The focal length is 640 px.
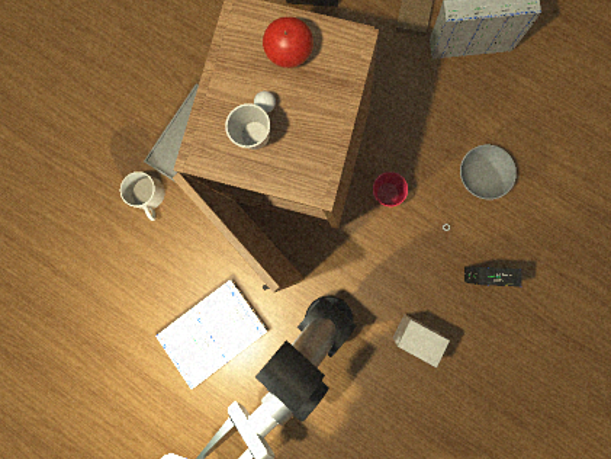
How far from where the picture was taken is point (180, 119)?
5.396 ft

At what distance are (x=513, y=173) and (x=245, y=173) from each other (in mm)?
771

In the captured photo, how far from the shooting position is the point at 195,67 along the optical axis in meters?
1.652

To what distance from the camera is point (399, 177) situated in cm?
151.3

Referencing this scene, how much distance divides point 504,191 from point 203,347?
813mm

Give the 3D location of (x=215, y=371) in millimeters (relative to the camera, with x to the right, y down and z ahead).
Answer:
(-213, 332, 1580)

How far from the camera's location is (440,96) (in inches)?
63.14

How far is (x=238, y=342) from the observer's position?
1.579 m

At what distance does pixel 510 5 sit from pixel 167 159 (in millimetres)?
903

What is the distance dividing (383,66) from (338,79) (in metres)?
0.602

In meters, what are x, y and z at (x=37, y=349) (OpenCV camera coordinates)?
(-0.660, 0.291, 1.643)

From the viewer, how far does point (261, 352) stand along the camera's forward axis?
160.4 centimetres

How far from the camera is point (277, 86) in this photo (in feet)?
3.495

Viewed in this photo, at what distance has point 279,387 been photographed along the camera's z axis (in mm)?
1191

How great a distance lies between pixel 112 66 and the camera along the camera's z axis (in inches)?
65.68

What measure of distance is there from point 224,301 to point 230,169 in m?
0.593

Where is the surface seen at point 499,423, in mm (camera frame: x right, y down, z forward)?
(454, 448, 1557)
